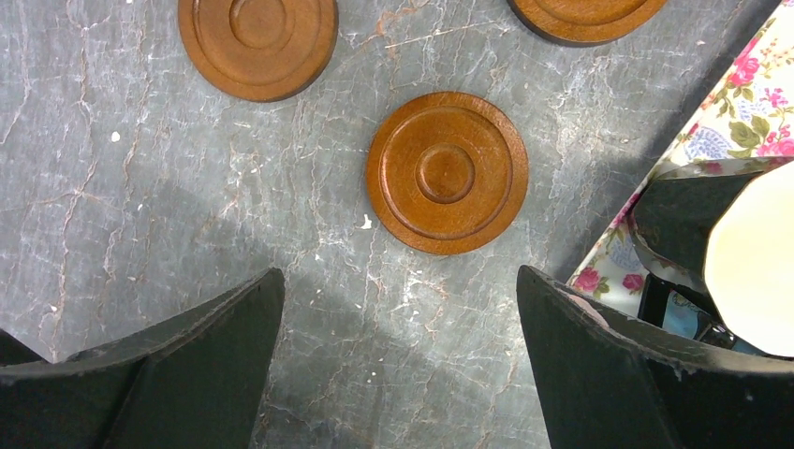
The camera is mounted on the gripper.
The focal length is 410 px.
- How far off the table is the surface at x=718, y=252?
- Its height is 11.5 cm.
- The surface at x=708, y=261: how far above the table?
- It's 11.5 cm up.
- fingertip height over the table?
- The drop is 14.3 cm.
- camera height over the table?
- It's 28.7 cm up.
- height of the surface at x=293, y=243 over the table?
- Its height is 0.0 cm.
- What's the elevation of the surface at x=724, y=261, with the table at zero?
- Its height is 11.5 cm.
